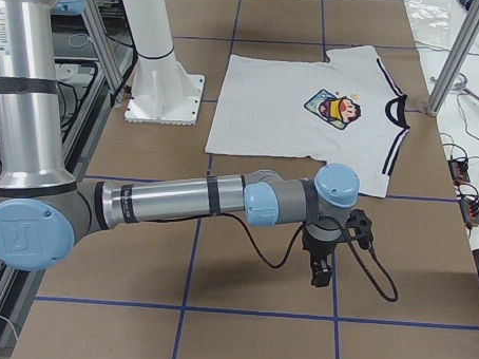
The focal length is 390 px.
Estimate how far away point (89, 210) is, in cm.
69.4
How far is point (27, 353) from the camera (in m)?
0.96
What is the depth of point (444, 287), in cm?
105.9
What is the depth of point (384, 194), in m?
1.23
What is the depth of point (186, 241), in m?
1.14
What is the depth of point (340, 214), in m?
0.69
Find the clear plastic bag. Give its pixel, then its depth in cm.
(434, 23), 197.1 cm
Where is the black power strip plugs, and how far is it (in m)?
(471, 208), 1.292 m
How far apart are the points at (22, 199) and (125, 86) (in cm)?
96.0
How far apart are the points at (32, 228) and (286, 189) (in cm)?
39.4
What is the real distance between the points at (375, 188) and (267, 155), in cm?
36.9
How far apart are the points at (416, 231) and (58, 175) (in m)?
0.97
